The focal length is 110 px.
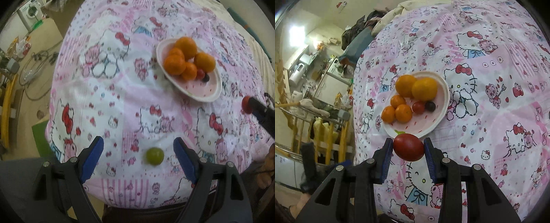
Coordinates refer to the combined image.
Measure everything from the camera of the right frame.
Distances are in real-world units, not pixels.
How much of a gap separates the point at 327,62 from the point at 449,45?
308.9 cm

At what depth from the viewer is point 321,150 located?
1.424 metres

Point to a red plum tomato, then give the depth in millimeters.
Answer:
(408, 149), 109 millimeters

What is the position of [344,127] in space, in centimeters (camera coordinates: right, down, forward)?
(-95.0, 19.2, 138.6)

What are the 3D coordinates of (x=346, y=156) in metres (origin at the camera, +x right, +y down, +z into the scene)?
(-0.938, 0.641, 1.320)

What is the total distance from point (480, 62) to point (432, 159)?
0.243m

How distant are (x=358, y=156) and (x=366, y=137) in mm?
80

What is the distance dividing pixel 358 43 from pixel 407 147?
27.54 inches

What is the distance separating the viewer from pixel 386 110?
270 millimetres

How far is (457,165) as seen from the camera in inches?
2.76

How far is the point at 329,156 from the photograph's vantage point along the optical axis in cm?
117.0

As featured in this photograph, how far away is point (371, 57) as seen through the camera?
48.8cm

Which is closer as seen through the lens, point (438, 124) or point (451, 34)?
point (438, 124)

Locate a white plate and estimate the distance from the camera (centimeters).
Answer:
(442, 89), 23.2 centimeters

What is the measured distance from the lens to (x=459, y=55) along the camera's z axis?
0.757 feet

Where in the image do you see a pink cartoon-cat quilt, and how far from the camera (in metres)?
[490,106], 0.162 metres

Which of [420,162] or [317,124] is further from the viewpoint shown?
[317,124]

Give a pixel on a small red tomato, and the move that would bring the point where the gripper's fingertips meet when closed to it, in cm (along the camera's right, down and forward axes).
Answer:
(418,107), offset (2.3, -5.3, 11.5)

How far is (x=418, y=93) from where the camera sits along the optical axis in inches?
9.17

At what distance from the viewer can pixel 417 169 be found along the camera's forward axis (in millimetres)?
210

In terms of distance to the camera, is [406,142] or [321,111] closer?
[406,142]

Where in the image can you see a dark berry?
(430, 106)
